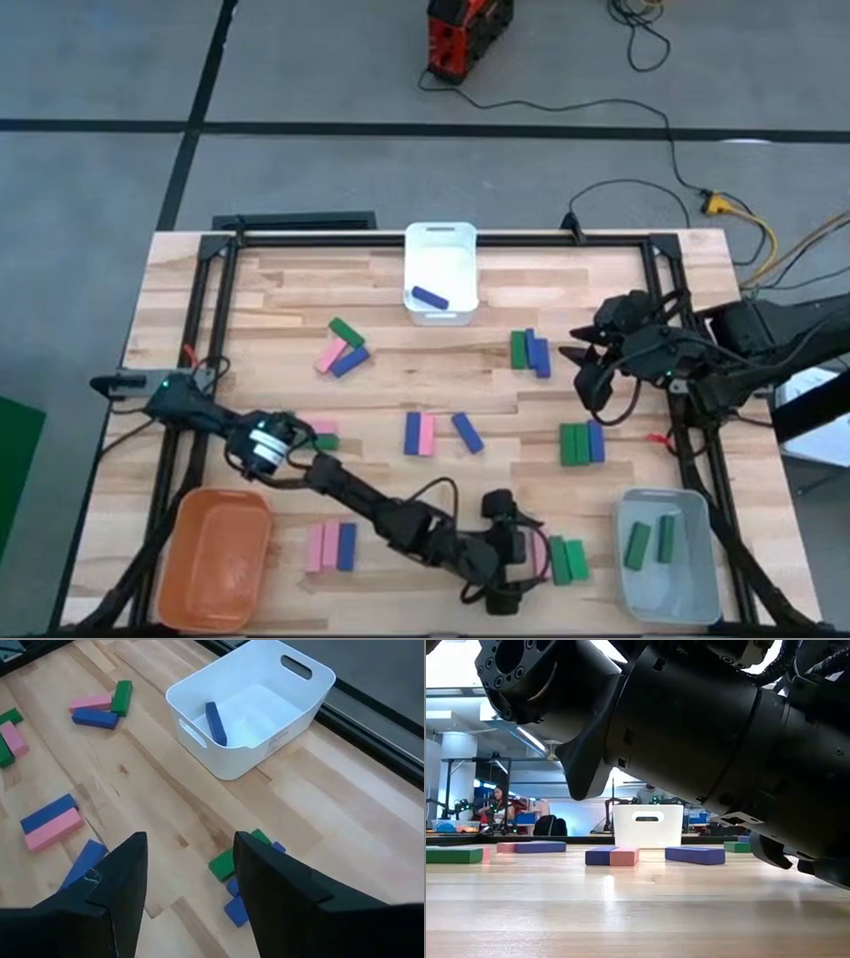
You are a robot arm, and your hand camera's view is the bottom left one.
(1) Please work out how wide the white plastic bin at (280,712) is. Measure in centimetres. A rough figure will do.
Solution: 21 cm
